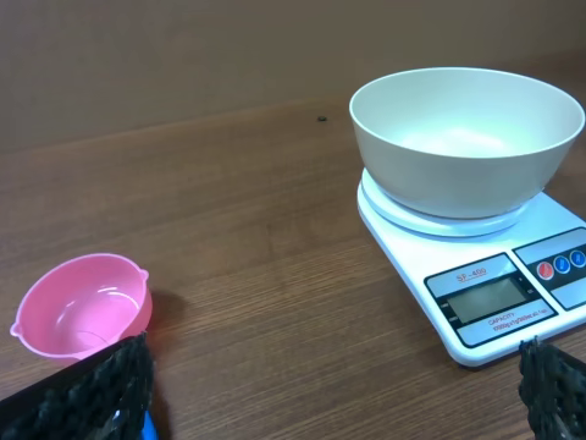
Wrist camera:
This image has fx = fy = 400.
To get the bowl at column 468, row 132 out of the picture by the longest sideways route, do I slide it right or left? -> Left
Between the bowl at column 468, row 132 and the image centre, which has the larger pixel x-coordinate, the object or the centre? -> The object
